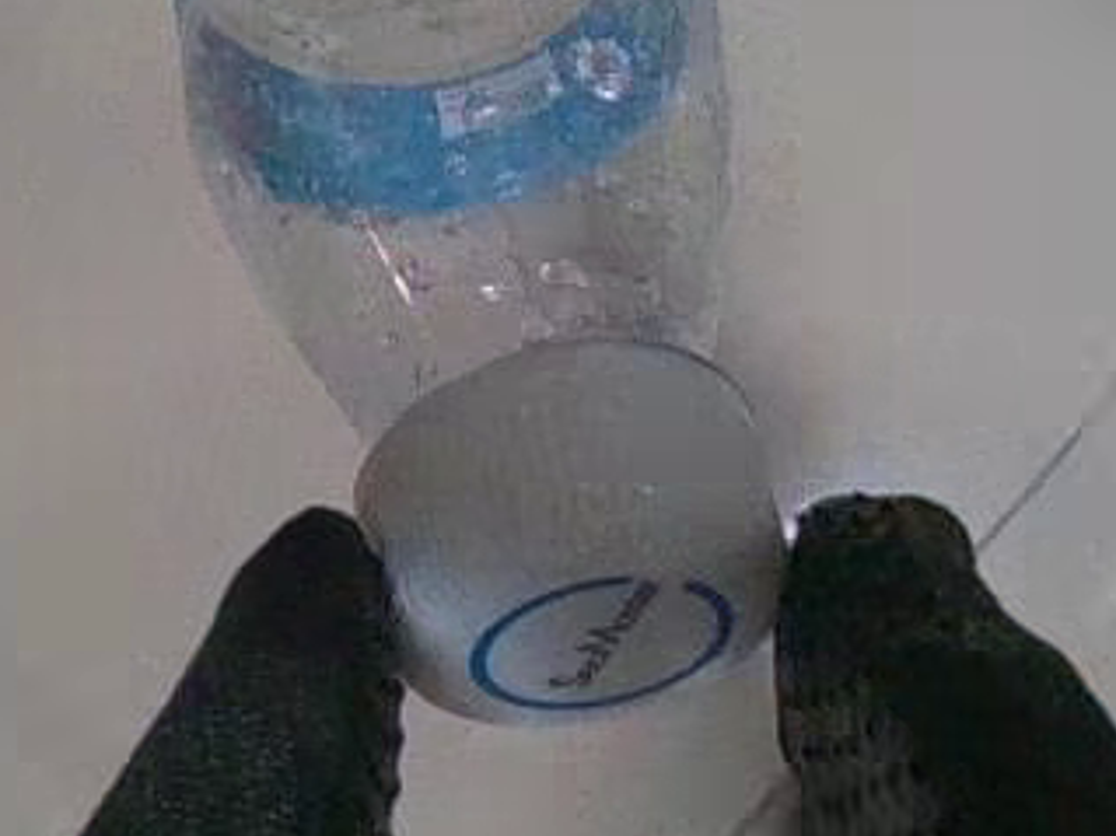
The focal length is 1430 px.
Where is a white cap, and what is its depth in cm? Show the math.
Location: (571, 508)
Opposite edges: (395, 584), (763, 470)
Span in the image = sqrt((763 - 395)**2 + (584 - 470)**2) = 385 px
True span ~ 2.7 cm
Distance from the camera = focal length * true span / span in the image = 1430 * 2.7 / 385 = 10.0 cm
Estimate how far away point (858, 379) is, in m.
0.582
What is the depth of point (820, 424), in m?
0.584
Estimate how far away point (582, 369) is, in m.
0.097
